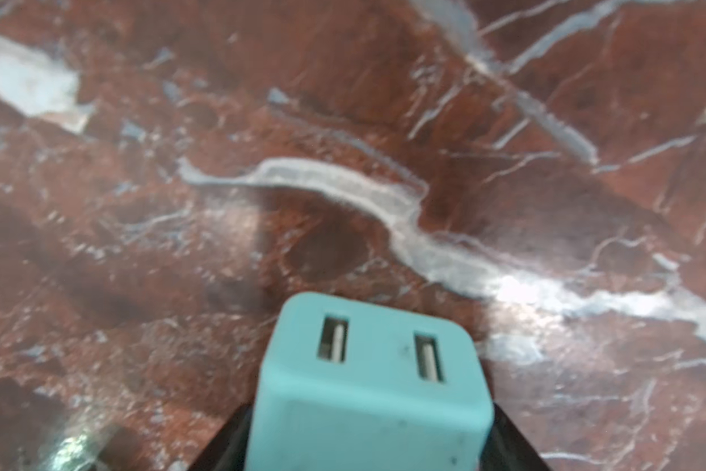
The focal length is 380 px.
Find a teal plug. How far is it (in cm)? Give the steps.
Position in the image: (373, 403)
Edge pixels: (253, 417), (478, 459)
Span in the image = sqrt((478 - 253)^2 + (459 - 417)^2) = 229 px
Actual span ≈ 3.9 cm
Depth = focal length * actual span / span in the image = 380 * 3.9 / 229 = 6.5 cm
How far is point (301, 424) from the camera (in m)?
0.06
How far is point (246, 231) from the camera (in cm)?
7.8
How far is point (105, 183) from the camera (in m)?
0.07
